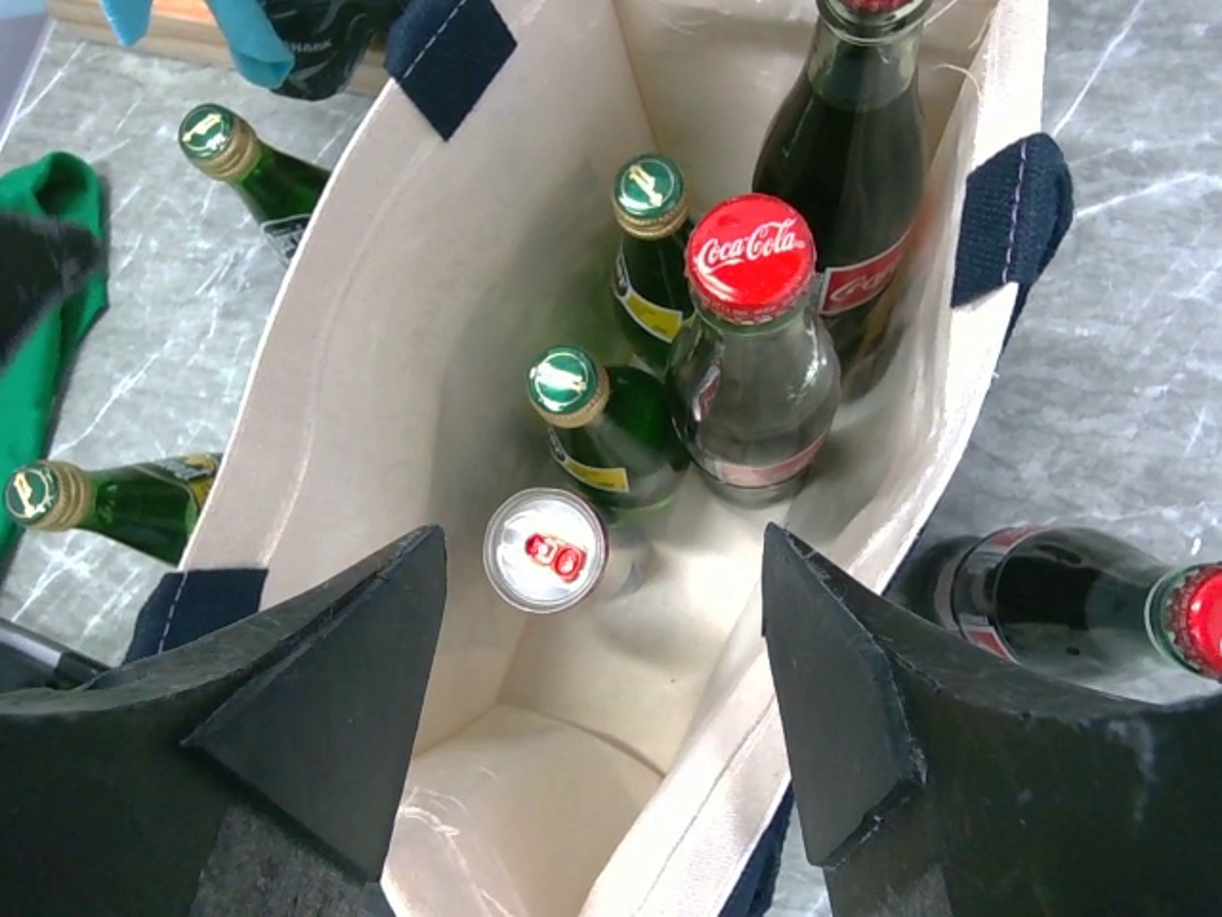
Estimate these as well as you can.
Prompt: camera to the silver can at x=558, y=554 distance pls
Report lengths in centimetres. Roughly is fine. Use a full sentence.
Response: Relative to the camera, the silver can at x=558, y=554 sits at a depth of 31 centimetres.

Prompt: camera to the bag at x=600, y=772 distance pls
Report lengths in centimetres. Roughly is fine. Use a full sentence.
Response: Relative to the camera, the bag at x=600, y=772 sits at a depth of 35 centimetres.

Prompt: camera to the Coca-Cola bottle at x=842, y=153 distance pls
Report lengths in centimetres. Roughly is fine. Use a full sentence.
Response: Relative to the camera, the Coca-Cola bottle at x=842, y=153 sits at a depth of 22 centimetres.

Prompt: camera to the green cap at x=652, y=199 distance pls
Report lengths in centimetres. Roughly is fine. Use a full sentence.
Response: Relative to the camera, the green cap at x=652, y=199 sits at a depth of 27 centimetres.

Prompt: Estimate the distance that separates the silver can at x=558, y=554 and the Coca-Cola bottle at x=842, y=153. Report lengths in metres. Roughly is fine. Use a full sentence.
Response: Taking depth into account, the silver can at x=558, y=554 and the Coca-Cola bottle at x=842, y=153 are 0.18 metres apart.

